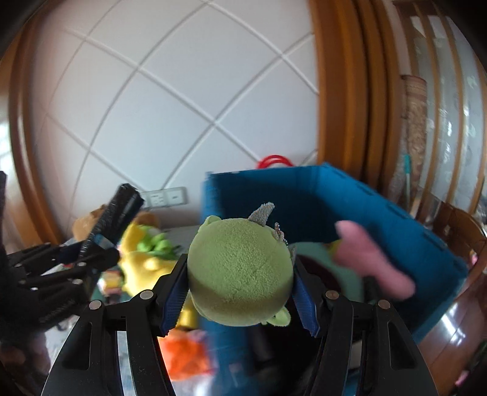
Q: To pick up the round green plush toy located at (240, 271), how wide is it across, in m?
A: About 0.057 meters.
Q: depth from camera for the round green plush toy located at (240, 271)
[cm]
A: Depth: 8.8 centimeters.
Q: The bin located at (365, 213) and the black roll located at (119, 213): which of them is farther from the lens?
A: Farther: the bin
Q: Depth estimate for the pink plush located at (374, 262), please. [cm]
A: It's about 28.5 centimeters away.
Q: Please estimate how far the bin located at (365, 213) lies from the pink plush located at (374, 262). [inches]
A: approx 6.4 inches
